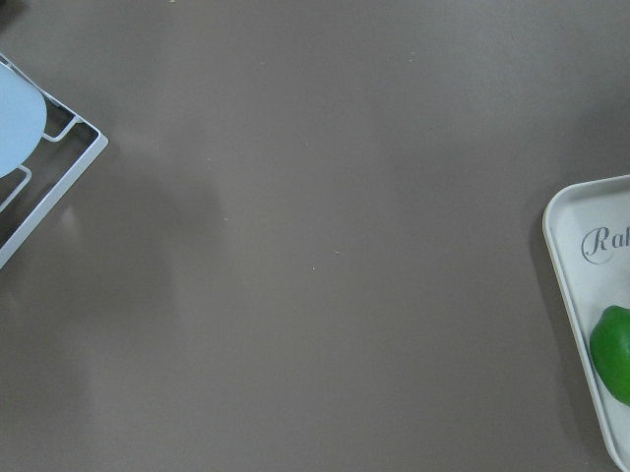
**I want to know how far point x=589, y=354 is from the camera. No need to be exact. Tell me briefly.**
Point x=589, y=354 sits about 33 cm away.

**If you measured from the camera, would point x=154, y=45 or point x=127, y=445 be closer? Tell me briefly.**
Going with point x=127, y=445.

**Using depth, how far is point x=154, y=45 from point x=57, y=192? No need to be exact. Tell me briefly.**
roughly 15 cm

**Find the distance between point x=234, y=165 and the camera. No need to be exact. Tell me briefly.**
Close to 37 cm.

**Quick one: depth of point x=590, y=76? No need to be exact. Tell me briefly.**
Close to 39 cm.

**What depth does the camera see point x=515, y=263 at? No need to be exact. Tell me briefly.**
35 cm, roughly.

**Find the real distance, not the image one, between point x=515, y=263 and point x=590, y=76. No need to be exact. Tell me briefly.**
roughly 18 cm

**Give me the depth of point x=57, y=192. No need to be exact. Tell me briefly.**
Its depth is about 35 cm.

